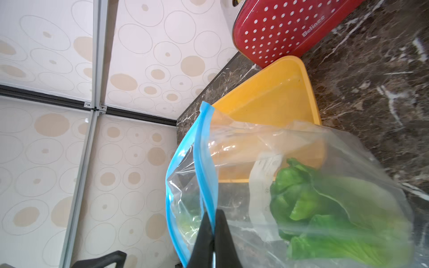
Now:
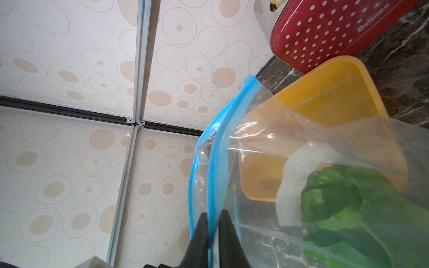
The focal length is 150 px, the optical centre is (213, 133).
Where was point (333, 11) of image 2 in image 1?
[283, 14]
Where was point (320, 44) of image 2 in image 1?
[274, 43]
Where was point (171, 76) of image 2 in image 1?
[137, 59]
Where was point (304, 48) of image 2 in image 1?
[261, 45]
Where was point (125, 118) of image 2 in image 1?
[82, 102]
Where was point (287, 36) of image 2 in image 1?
[246, 32]
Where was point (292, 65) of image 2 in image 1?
[251, 59]
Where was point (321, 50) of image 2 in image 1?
[275, 49]
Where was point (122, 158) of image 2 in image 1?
[79, 146]
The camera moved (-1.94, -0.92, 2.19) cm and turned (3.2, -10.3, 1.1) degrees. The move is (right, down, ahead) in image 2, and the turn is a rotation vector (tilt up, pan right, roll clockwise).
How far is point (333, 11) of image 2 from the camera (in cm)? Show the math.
In image 1: (283, 14)
Lens distortion: small, but non-square pixels can throw off triangulation
Depth ≈ 24.5 cm
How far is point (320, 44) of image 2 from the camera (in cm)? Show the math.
In image 1: (274, 43)
Lens distortion: small, but non-square pixels can throw off triangulation
Depth ≈ 28.9 cm
